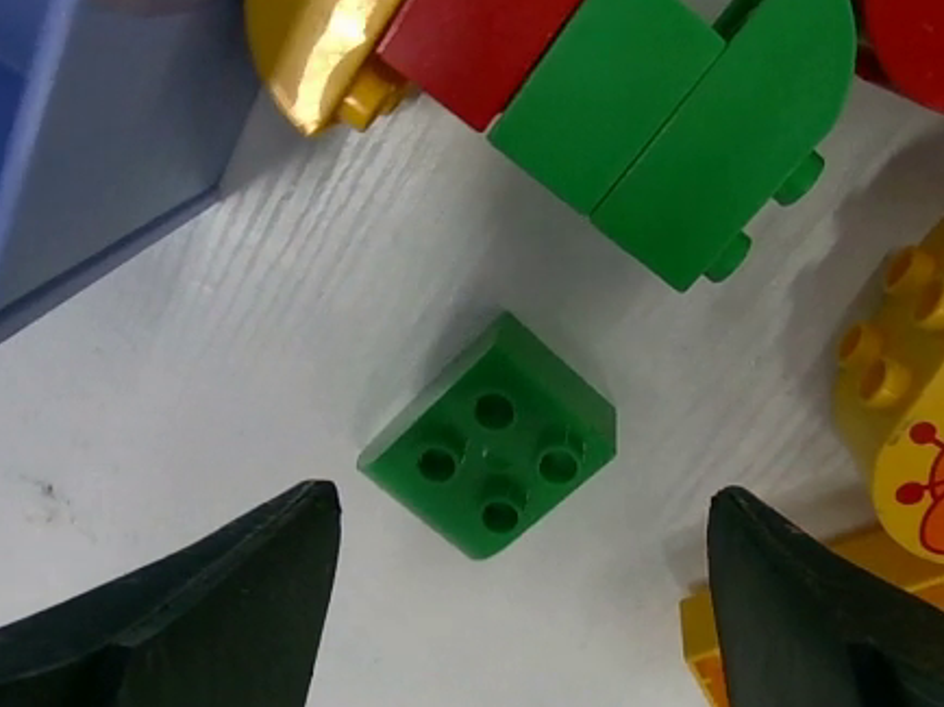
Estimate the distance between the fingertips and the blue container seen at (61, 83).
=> The gap from the gripper tips to the blue container seen at (61, 83) is around 9.2 cm.
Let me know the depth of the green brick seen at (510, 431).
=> In this image, the depth of the green brick seen at (510, 431) is roughly 15.7 cm.
